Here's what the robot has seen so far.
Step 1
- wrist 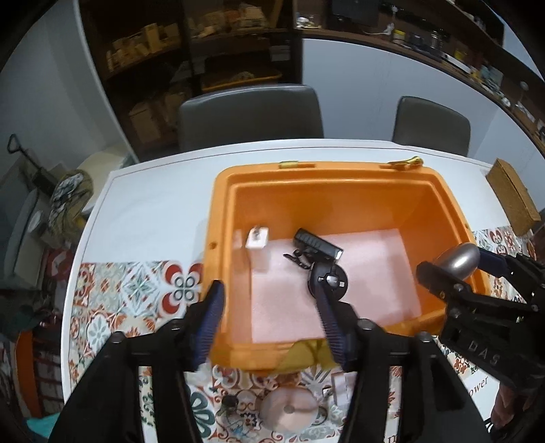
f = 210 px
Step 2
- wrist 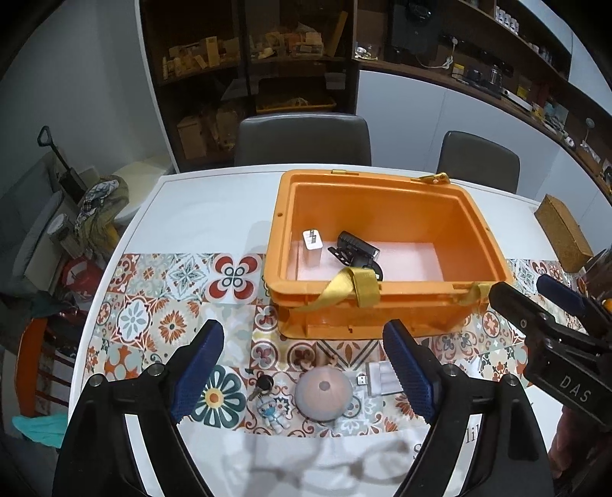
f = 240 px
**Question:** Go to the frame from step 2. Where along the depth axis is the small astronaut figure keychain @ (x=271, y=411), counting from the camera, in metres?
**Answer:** Looks like 0.241 m.

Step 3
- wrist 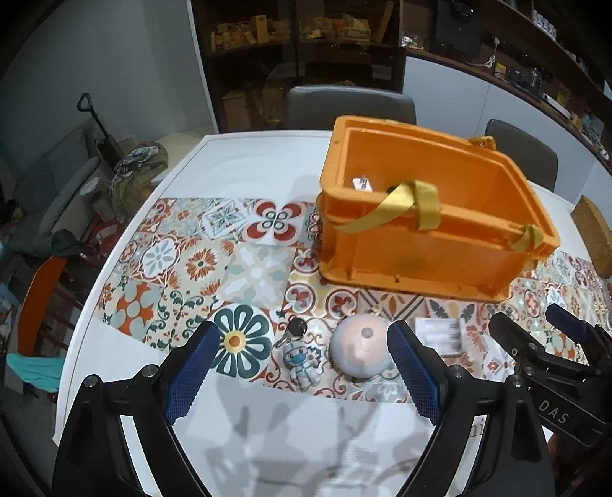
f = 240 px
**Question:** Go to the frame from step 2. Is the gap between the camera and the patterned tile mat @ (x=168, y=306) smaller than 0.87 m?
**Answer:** Yes

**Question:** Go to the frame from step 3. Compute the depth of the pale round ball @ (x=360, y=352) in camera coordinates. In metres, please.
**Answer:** I'd say 0.220 m.

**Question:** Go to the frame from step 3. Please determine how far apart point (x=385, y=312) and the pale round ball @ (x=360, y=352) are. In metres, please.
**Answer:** Just about 0.075 m.

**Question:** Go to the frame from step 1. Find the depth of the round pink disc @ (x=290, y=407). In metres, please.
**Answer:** Depth: 0.181 m.

